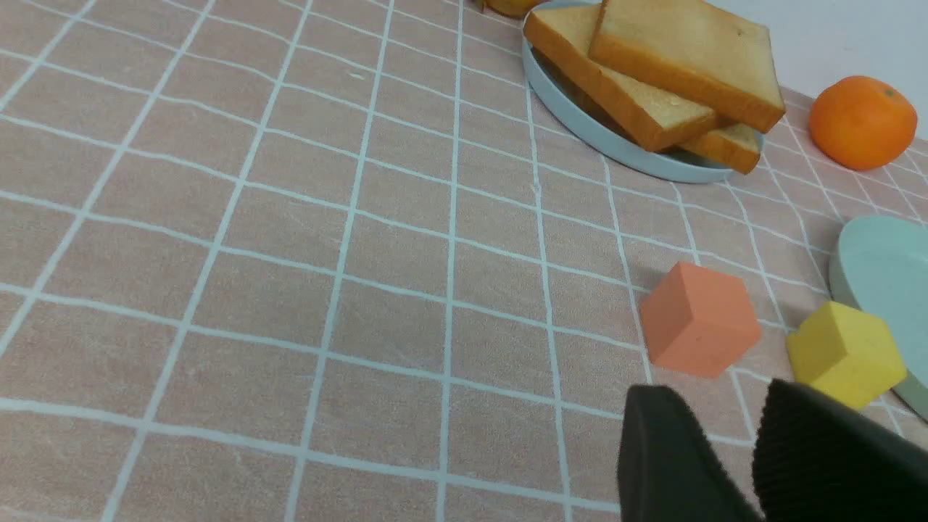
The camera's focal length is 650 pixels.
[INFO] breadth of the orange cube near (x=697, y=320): 5.5 centimeters
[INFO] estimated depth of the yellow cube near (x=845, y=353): 31.0 centimeters
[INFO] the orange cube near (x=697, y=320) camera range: 28.2 centimeters
